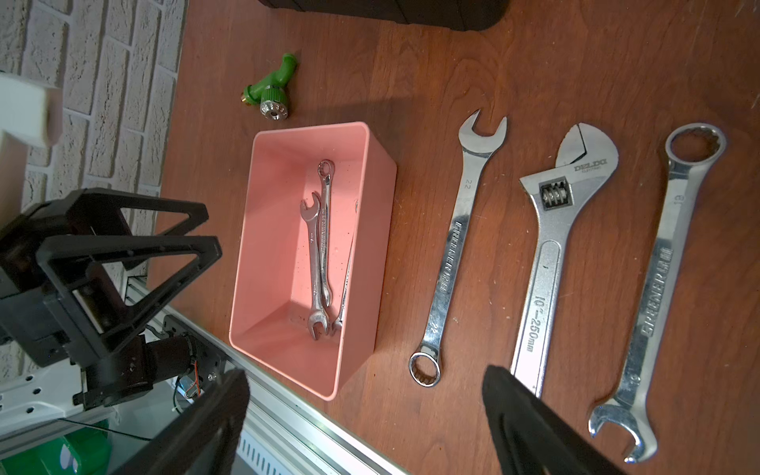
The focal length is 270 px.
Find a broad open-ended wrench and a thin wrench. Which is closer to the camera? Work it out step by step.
Broad open-ended wrench: pixel (479, 147), depth: about 25.3 cm
Thin wrench: pixel (325, 170), depth: about 35.1 cm
Comparison: 25.3 < 35.1
Closer: broad open-ended wrench
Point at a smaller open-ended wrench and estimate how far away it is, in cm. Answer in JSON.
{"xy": [624, 409], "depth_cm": 19.4}
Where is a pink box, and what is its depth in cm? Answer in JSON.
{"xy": [270, 335], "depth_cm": 32.3}
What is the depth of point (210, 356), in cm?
43.8
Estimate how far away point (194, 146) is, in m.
0.53
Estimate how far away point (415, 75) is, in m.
0.30
